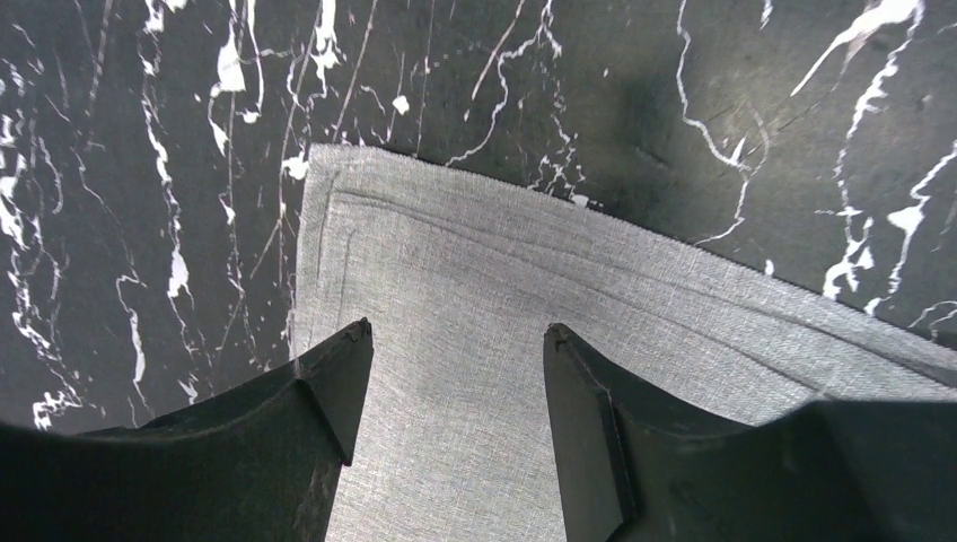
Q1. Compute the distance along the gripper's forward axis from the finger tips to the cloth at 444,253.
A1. About 1.9 in.

